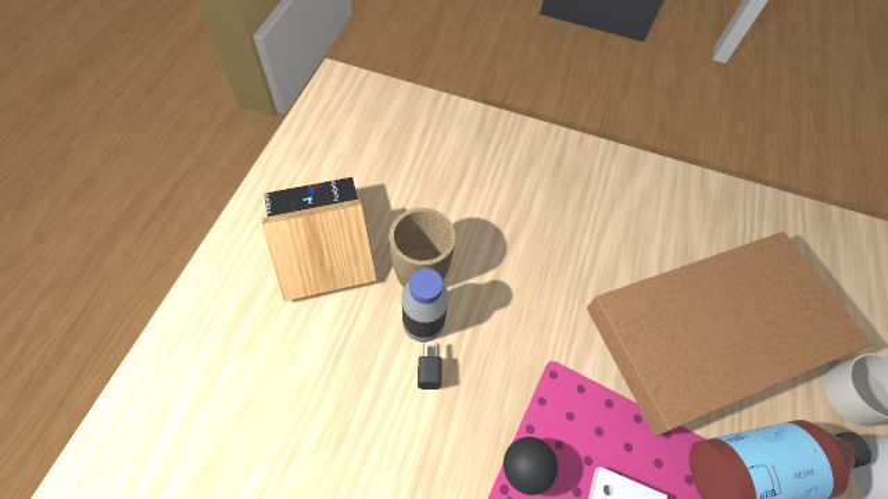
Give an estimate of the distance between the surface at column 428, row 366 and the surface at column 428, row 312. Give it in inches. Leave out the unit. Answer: 2.4
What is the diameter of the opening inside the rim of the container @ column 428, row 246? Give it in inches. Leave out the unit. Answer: 2.2
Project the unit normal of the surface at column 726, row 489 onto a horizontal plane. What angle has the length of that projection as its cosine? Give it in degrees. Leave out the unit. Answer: 0
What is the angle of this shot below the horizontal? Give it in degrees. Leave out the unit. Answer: 61
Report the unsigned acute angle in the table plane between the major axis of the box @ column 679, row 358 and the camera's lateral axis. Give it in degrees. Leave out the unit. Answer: 21
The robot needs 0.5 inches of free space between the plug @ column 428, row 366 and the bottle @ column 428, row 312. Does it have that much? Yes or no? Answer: No.
